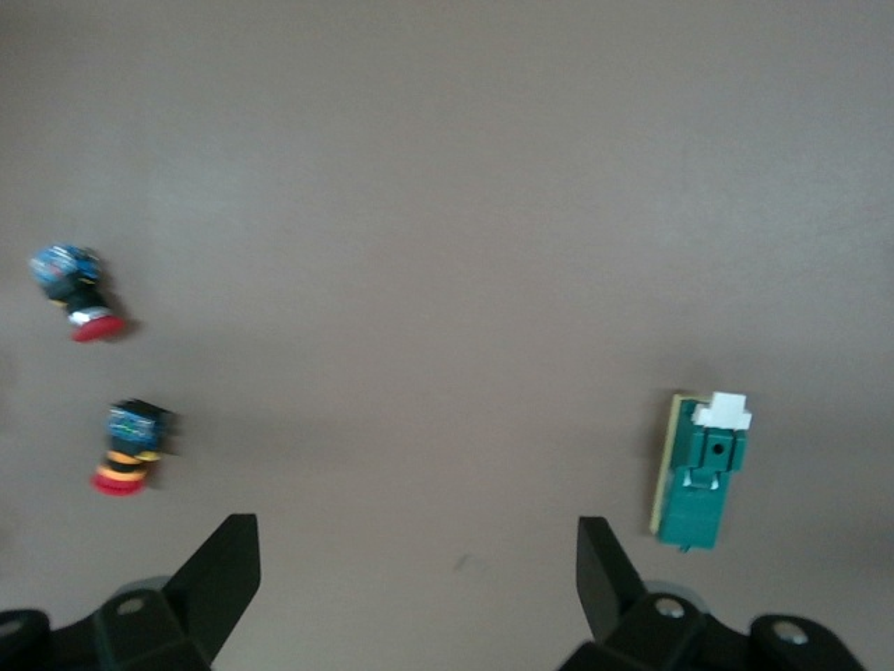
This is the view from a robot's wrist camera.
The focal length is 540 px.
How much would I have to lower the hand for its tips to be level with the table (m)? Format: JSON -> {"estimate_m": 0.293}
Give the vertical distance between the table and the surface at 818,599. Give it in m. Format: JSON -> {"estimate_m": 0.000}
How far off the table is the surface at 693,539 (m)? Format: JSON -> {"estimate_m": 0.030}
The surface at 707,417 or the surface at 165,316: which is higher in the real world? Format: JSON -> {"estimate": "surface at 707,417"}
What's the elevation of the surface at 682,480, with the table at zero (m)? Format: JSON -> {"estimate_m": 0.033}
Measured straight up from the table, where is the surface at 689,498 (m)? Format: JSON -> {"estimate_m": 0.032}
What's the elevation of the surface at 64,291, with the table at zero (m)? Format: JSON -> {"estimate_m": 0.026}
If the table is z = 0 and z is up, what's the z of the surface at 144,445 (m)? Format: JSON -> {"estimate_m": 0.024}
